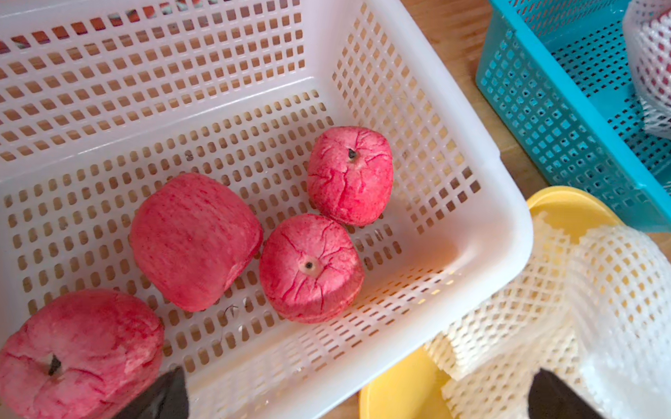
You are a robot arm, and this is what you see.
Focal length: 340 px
The white basket at pixel column 490, row 195 appears at a camera distance of 0.211 m.
Of the point at column 617, row 190 and the point at column 351, row 280, nearest the camera position is the point at column 351, row 280.
Seen from the camera, the point at column 436, row 246 lies at a depth of 0.259 m.
The direct distance between the point at column 97, row 372 and the yellow tray at pixel column 397, row 408 works out to 0.187 m.
Seen from the camera, the point at column 43, row 287 lies at a depth of 0.255 m.
The yellow tray at pixel column 397, row 408 has a depth from the camera of 0.252 m.
Measured from the camera, the closer of the point at column 35, row 256 and the point at column 97, row 372 is the point at column 97, row 372.
